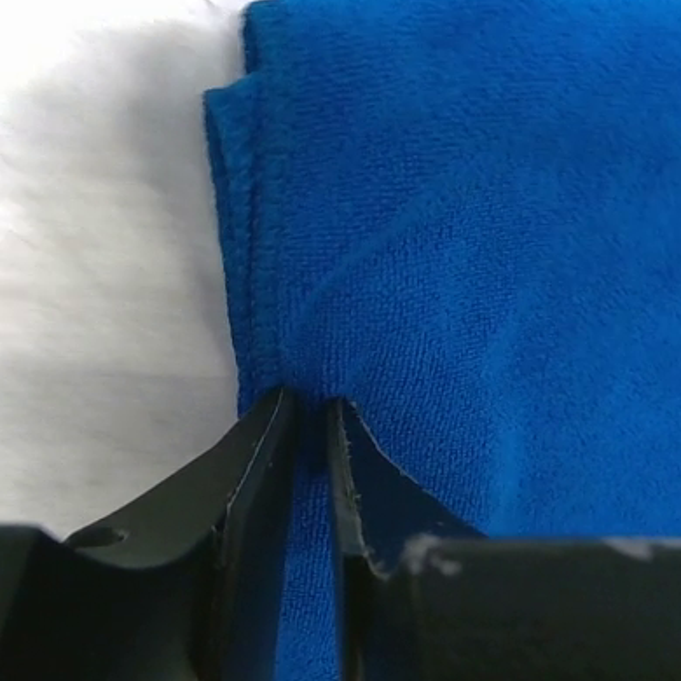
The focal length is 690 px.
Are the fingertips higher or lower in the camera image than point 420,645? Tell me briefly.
In the camera image, the fingertips appear higher than point 420,645.
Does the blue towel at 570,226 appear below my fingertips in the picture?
No.
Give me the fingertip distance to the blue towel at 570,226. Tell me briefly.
My estimate: 0.072 m.
